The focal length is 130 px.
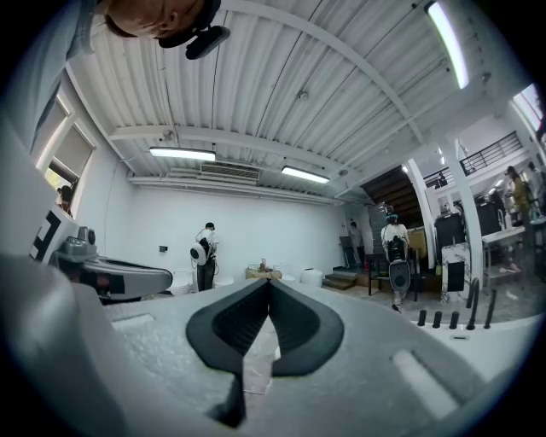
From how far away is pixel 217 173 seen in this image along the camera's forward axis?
2.530 meters

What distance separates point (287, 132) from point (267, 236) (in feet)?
7.819

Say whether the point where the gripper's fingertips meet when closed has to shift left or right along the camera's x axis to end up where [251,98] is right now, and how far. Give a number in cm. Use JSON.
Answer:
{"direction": "left", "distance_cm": 23.5}

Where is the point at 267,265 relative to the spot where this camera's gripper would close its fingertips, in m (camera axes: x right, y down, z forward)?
(-0.059, 1.193, 2.975)

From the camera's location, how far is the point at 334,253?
12.949ft

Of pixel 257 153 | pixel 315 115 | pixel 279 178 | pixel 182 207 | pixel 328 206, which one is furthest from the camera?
pixel 328 206

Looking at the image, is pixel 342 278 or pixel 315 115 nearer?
pixel 315 115

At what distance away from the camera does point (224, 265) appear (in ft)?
9.067

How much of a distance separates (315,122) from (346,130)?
0.594 m

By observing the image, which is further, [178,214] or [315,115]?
[178,214]

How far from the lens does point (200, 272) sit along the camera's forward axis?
6.766ft

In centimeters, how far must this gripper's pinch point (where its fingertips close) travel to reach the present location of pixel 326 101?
216.2

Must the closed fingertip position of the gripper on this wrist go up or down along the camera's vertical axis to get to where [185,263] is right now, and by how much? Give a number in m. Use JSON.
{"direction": "down", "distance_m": 1.009}

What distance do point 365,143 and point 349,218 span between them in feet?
10.847

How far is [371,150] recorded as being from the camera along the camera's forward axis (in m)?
2.144

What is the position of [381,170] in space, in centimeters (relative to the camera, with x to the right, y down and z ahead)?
(256.8, -104.3, 234.5)

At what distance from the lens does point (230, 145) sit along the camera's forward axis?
214.7 centimetres

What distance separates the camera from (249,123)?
1.735 meters

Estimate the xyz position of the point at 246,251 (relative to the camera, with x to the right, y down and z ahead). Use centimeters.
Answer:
(-55.5, 85.8, 301.6)

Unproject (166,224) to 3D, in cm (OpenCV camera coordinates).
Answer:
(-239.8, 19.7, 254.0)

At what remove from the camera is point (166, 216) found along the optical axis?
2577mm

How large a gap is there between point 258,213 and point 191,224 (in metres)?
1.654

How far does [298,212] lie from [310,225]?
566mm

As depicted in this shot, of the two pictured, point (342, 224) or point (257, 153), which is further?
point (342, 224)

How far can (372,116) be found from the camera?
4.620ft

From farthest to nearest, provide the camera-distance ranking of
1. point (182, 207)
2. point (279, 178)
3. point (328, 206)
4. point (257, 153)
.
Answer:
point (328, 206) → point (279, 178) → point (182, 207) → point (257, 153)

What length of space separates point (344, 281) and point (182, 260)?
4010mm
